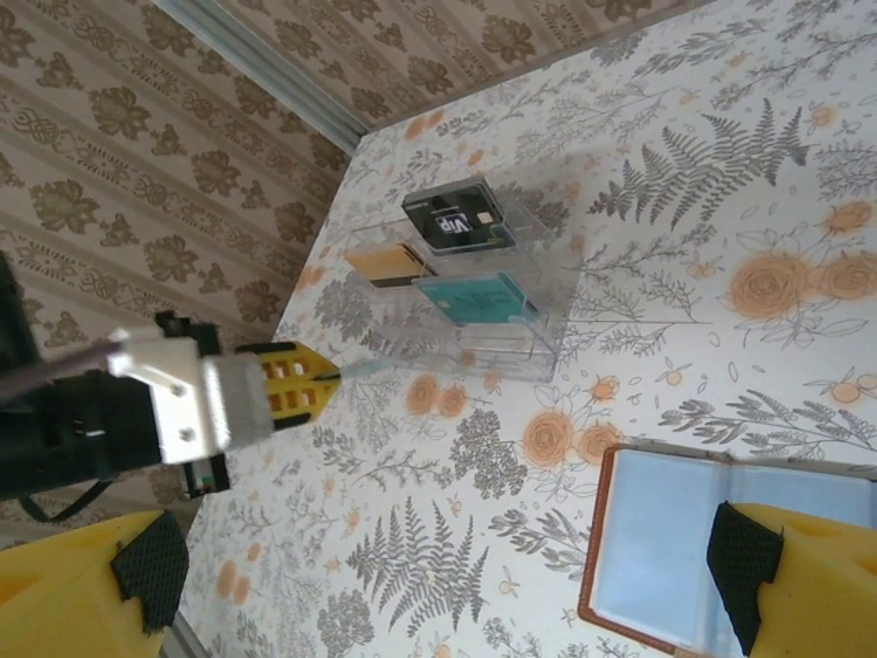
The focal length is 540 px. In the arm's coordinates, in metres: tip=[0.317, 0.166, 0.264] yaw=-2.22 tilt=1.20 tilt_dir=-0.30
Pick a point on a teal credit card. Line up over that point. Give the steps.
Teal credit card: at (491, 298)
Where the gripper would land: (808, 640)
Error right in the picture ≈ -0.114 m
Error up in the picture ≈ 0.228 m
Picture right, in the arm's axes = (cos(yaw), sin(yaw)) = (cos(-2.22), sin(-2.22)) = (-0.605, -0.797)
Picture up, in the arm's axes = (-sin(yaw), cos(yaw)) = (0.797, -0.605)
Move = error right × picture right + error up × picture up = -0.114 × (-0.605, -0.797) + 0.228 × (0.797, -0.605) = (0.251, -0.047) m
New position = tip + move = (0.317, 0.166) + (0.251, -0.047) = (0.568, 0.119) m
Length of the move = √(0.251² + (-0.047)²) = 0.255 m
Lined up before the move (within 0.02 m)? 0.255 ≥ 0.02, so no
